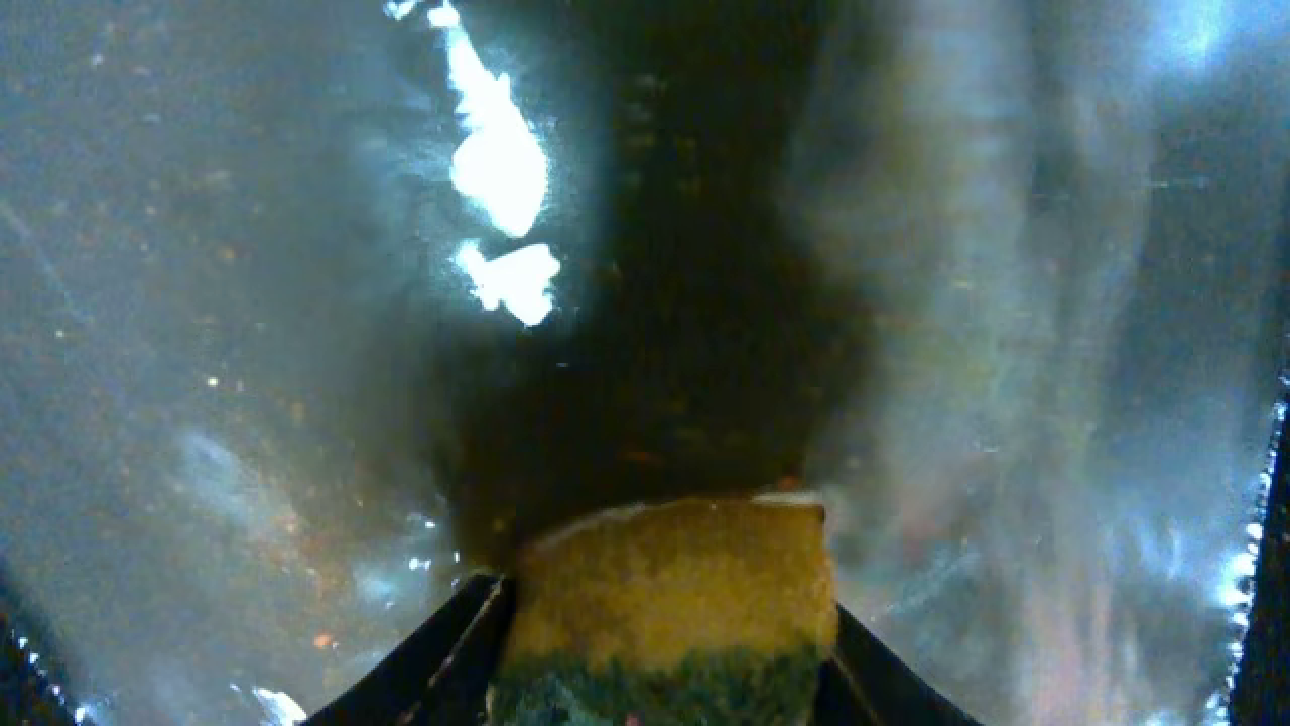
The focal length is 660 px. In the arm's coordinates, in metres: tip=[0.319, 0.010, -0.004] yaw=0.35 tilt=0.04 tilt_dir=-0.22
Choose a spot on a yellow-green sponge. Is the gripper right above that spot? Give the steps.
Yellow-green sponge: at (676, 595)
Spot straight below the gripper: (637, 600)
Gap right in the picture ≈ 0.004 m
Gap up in the picture ≈ 0.018 m
Picture right, in the arm's axes = (cos(yaw), sin(yaw)) = (cos(0.35), sin(0.35)) = (0.939, 0.343)
Picture up, in the arm's axes = (-sin(yaw), cos(yaw)) = (-0.343, 0.939)
Move = gap right × picture right + gap up × picture up = 0.004 × (0.939, 0.343) + 0.018 × (-0.343, 0.939) = (-0.002, 0.018) m
New position = tip + move = (0.319, 0.010) + (-0.002, 0.018) = (0.317, 0.028) m
Length of the move = √((-0.002)² + 0.018²) = 0.018 m
Lined up (within 0.02 m)? 0.018 < 0.02, so yes
